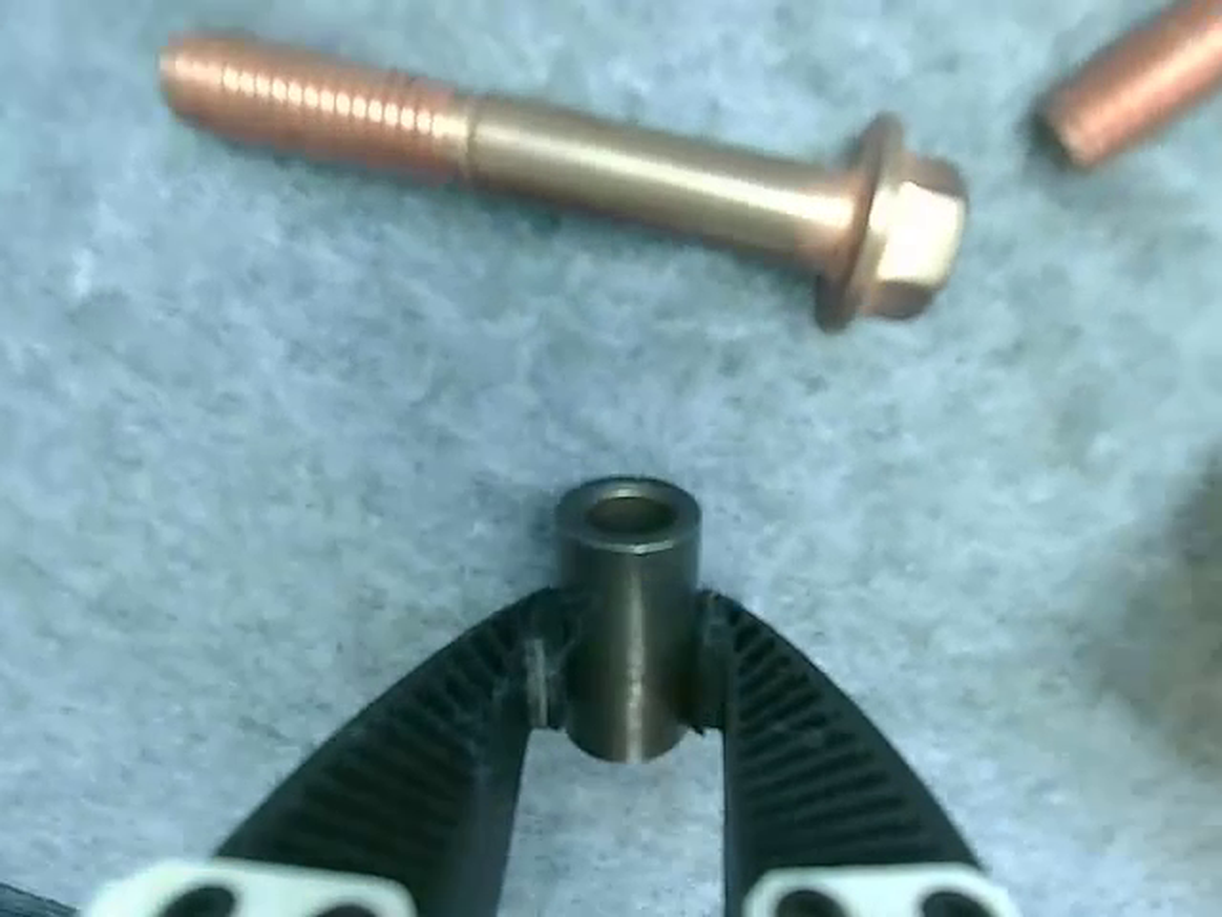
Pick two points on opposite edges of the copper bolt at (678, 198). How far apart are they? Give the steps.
Actual span: about 7.2 cm
Opposite edges: (233, 142), (960, 235)
Span in pixels = sqrt((960 - 233)^2 + (235 - 142)^2) = 733 px
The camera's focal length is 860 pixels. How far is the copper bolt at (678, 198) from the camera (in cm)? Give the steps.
Distance from the camera = focal length * actual span / span in pixels = 860 * 7.2 / 733 = 8.4 cm
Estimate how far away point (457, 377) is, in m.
0.103
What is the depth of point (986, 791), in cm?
14.4
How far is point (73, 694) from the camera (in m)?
0.141
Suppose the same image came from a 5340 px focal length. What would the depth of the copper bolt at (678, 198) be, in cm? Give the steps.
Distance from the camera = focal length * actual span / span in pixels = 5340 * 7.2 / 733 = 52.5 cm
